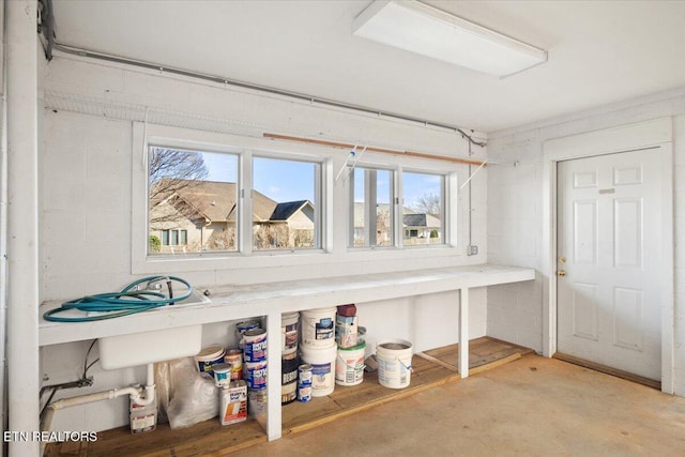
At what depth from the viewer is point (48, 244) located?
7.45 feet

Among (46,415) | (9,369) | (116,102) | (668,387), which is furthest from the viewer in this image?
(668,387)

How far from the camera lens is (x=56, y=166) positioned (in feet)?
7.50

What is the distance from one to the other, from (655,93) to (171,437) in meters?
4.53

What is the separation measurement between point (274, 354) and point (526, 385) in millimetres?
2262

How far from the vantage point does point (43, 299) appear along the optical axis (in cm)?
225

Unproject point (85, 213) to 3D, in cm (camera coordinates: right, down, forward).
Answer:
(-166, -10, 238)

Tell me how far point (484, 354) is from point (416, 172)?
81.7 inches

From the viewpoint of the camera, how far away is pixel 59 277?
2299mm

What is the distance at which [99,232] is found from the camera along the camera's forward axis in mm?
2414

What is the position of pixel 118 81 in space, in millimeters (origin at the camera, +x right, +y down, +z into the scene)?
(-1499, -980, 2465)

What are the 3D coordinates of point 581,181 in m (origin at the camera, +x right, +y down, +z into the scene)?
(2.40, -0.47, 3.70)

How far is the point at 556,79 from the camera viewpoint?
9.22 ft

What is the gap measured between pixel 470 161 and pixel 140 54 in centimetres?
320

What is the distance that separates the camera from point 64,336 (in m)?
1.82

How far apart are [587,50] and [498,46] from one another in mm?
672

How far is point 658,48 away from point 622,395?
8.53 ft

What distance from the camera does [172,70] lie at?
103 inches

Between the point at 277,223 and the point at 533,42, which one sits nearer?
the point at 533,42

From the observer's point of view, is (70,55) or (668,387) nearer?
(70,55)

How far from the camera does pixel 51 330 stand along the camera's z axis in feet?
5.86

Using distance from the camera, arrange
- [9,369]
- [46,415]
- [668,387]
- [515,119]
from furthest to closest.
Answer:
[515,119]
[668,387]
[46,415]
[9,369]

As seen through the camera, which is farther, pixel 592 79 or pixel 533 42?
pixel 592 79
